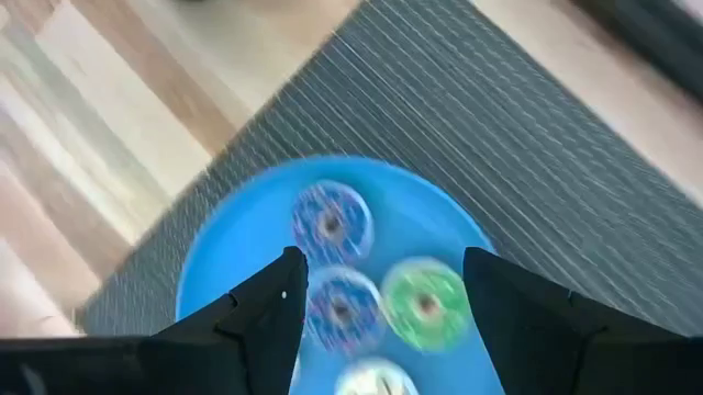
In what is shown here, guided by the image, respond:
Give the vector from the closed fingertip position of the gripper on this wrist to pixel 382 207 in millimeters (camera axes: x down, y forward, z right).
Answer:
(-16, 93, 5)

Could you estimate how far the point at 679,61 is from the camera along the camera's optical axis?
0.600 feet

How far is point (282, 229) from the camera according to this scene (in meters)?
0.21

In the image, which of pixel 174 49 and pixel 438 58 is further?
pixel 174 49

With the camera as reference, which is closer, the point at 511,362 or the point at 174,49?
the point at 511,362

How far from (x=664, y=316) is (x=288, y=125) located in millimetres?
235

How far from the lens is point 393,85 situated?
213 mm

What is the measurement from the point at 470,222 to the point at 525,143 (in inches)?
2.42

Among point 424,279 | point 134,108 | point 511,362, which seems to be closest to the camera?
point 511,362

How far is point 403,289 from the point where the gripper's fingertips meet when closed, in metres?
0.09

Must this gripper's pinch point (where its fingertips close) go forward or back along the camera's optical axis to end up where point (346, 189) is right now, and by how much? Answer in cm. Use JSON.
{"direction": "forward", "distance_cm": 9.0}

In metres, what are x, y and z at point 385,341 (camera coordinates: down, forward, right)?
(0.081, 0.210, 0.018)

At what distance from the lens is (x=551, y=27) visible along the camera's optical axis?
0.20 meters

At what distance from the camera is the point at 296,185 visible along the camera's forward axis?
0.665 feet

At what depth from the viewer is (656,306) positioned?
0.19 m

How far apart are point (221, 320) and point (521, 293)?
0.06m

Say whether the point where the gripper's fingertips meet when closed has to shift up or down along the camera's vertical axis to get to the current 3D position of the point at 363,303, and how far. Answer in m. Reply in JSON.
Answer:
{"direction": "down", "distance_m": 0.037}

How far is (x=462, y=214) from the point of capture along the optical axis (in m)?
0.18

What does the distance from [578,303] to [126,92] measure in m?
0.29

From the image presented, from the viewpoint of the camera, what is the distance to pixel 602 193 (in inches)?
7.60

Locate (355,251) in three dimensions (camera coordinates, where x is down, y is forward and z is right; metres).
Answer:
(0.028, 0.208, 0.000)

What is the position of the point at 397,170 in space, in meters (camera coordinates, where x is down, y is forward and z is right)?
(-0.017, 0.189, 0.022)

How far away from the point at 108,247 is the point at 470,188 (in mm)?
254

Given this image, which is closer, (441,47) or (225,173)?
(441,47)

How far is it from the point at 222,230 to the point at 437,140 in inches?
5.37

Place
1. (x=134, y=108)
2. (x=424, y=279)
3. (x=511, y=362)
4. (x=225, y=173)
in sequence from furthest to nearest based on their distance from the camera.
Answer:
(x=134, y=108) → (x=225, y=173) → (x=424, y=279) → (x=511, y=362)

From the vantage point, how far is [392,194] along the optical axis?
197 millimetres
